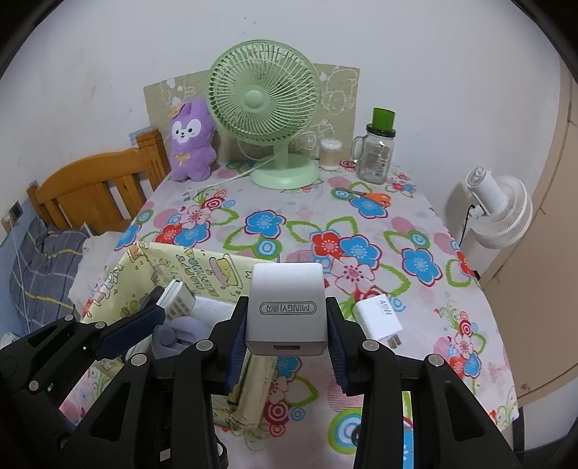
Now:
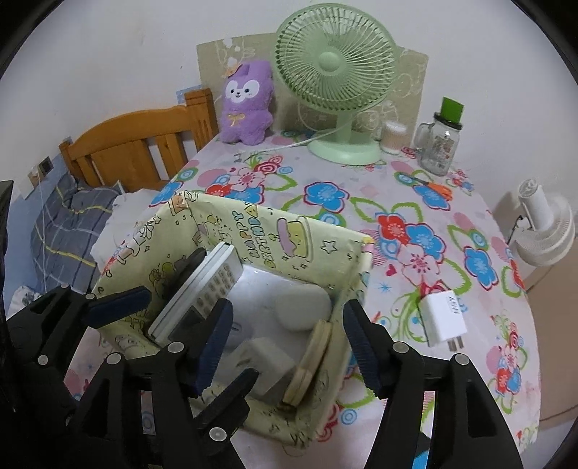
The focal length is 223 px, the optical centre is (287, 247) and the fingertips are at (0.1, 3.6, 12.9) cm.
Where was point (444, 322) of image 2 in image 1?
[375, 324]
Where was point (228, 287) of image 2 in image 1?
[184, 315]
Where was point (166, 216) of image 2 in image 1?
[127, 263]
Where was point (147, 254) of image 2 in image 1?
[117, 296]
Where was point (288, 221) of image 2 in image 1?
[217, 259]
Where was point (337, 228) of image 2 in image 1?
[255, 260]
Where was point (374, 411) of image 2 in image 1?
[319, 408]
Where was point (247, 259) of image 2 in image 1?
[196, 291]
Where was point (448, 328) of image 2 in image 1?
[381, 329]
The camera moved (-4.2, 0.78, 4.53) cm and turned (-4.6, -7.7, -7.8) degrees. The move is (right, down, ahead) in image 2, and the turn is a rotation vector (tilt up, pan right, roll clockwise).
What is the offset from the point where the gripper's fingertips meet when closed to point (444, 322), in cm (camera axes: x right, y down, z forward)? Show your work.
In image 1: (375, 324)
Lens distortion: too large to triangulate
Estimated depth ≈ 18.1 cm
Right of the camera ≈ 16.5 cm
Down from the camera ≈ 7.9 cm
Offset = (right, down, depth) − fingertips = (16.5, 7.9, 18.1) − (0.1, 3.6, 12.9) = (16.4, 4.3, 5.2) cm
Between the fingers? no
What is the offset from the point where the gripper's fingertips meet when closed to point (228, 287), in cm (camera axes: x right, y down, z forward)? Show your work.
In image 1: (184, 315)
Lens distortion: too large to triangulate
Estimated depth ≈ 22.8 cm
Right of the camera ≈ -6.2 cm
Down from the camera ≈ 4.3 cm
Offset = (right, down, depth) − fingertips = (-6.2, 4.3, 22.8) − (0.1, 3.6, 12.9) = (-6.3, 0.7, 9.9) cm
Between the fingers? no
